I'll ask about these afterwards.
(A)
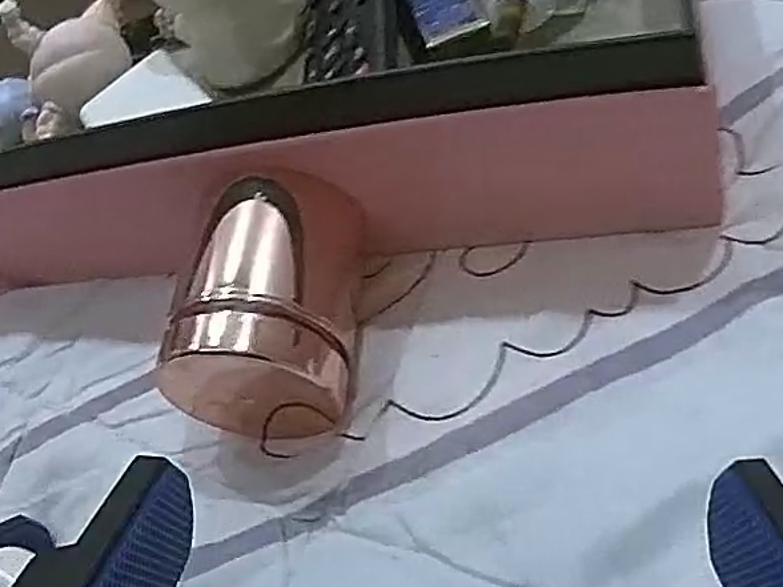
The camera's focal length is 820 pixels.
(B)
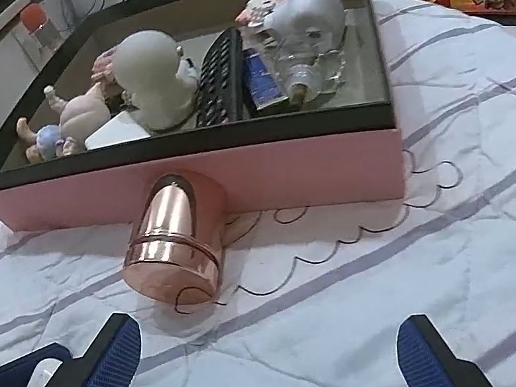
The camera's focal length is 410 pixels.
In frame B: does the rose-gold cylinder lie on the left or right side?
left
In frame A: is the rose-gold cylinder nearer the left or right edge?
left
